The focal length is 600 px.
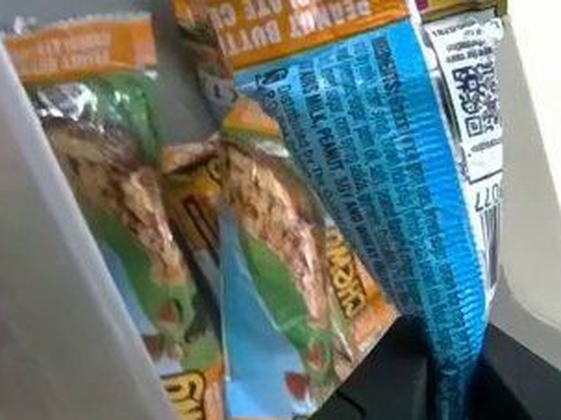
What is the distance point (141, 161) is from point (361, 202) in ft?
0.284

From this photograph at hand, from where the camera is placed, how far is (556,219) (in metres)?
0.187

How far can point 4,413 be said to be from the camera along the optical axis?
0.446 feet

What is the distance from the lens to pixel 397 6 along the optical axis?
7.7 centimetres

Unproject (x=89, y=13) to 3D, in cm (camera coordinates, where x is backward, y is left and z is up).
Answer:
(-17.4, 4.9, 5.1)

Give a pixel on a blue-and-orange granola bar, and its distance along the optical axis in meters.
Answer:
(397, 150), 0.075 meters

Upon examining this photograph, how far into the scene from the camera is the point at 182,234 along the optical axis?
6.60 inches

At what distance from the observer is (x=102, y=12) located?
6.93 inches

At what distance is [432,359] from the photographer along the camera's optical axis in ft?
0.270

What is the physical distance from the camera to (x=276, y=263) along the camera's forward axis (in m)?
0.161

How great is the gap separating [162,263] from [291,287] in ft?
0.109

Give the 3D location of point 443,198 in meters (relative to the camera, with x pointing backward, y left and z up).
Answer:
(-0.076, -0.021, 0.002)

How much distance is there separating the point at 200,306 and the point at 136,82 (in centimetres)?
5.8

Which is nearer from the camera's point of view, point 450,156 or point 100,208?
point 450,156

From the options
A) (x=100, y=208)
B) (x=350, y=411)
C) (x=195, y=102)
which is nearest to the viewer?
(x=350, y=411)

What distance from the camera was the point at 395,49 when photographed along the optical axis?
7.4 centimetres

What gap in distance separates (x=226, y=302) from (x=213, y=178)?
0.034 m

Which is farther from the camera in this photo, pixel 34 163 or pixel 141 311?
pixel 141 311
